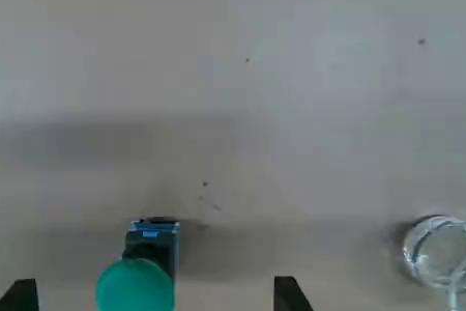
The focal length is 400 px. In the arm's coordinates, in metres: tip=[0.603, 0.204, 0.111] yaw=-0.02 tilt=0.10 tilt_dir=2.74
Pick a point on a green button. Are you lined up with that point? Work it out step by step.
Green button: at (137, 297)
Spot straight below the gripper: (184, 211)
Error right in the image ~ -0.016 m
Error up in the image ~ -0.020 m
Image right, in the arm's axes = (cos(yaw), sin(yaw)) = (cos(-0.02), sin(-0.02)) = (1.000, -0.020)
Image up, in the arm's axes = (-sin(yaw), cos(yaw)) = (0.020, 1.000)
Move = error right * image right + error up * image up = -0.016 * (1.000, -0.020) + (-0.020) * (0.020, 1.000) = (-0.016, -0.020) m
New position = tip + move = (0.603, 0.204) + (-0.016, -0.020) = (0.587, 0.184) m
Distance to move = sqrt((-0.016)**2 + (-0.020)**2) = 0.026 m
Lined up (within 0.02 m)? 0.026 >= 0.02, so no
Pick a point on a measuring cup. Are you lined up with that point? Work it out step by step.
Measuring cup: at (461, 264)
Spot straight below the gripper: (184, 211)
Error right in the image ~ 0.173 m
Error up in the image ~ -0.032 m
Image right, in the arm's axes = (cos(yaw), sin(yaw)) = (cos(-0.02), sin(-0.02)) = (1.000, -0.020)
Image up, in the arm's axes = (-sin(yaw), cos(yaw)) = (0.020, 1.000)
Move = error right * image right + error up * image up = 0.173 * (1.000, -0.020) + (-0.032) * (0.020, 1.000) = (0.172, -0.035) m
New position = tip + move = (0.603, 0.204) + (0.172, -0.035) = (0.775, 0.169) m
Distance to move = sqrt(0.172**2 + (-0.035)**2) = 0.176 m
Lined up (within 0.02 m)? 0.176 >= 0.02, so no
